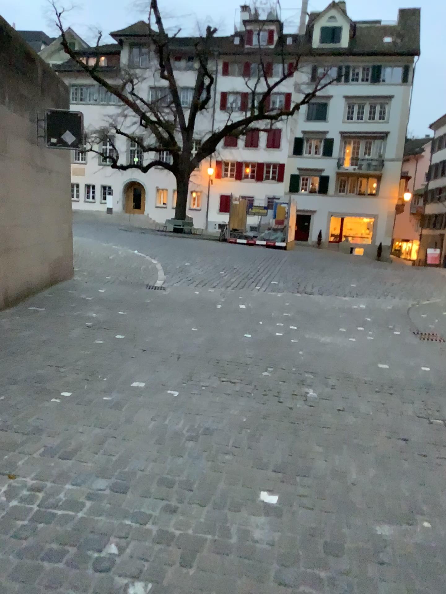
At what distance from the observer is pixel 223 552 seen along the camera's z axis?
2018 millimetres

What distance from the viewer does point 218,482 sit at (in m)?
2.54

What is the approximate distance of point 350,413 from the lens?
3.77 metres

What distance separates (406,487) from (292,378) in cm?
183

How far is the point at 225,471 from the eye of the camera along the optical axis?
2.67 meters

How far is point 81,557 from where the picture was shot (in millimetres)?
1891

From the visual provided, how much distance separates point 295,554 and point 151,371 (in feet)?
7.93

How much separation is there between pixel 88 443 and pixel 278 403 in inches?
61.9

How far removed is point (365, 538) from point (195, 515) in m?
0.77

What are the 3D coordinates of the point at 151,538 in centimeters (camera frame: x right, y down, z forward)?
(-30, 104, 205)

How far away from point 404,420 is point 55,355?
2.99m

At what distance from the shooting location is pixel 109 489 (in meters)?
2.36

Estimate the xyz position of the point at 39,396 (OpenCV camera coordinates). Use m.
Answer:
(-1.28, 0.75, 3.44)

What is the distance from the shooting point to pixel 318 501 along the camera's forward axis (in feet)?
8.12

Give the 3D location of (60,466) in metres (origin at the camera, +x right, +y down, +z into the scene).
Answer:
(-0.83, 0.90, 2.52)

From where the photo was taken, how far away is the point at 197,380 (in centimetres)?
416

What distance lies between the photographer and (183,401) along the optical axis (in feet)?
12.0
